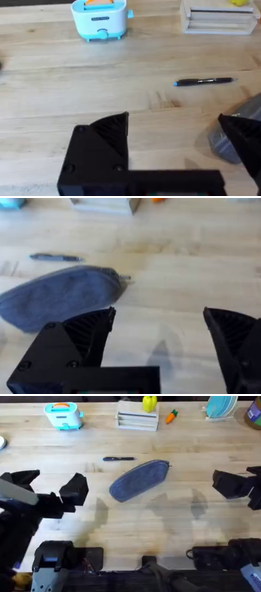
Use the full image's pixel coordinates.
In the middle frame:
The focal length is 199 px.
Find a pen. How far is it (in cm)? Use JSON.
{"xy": [56, 258], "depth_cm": 48.9}
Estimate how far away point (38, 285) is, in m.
0.360
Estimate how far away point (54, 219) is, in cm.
55.3
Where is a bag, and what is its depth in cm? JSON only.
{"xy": [57, 296], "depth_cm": 37.6}
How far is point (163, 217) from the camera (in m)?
0.506
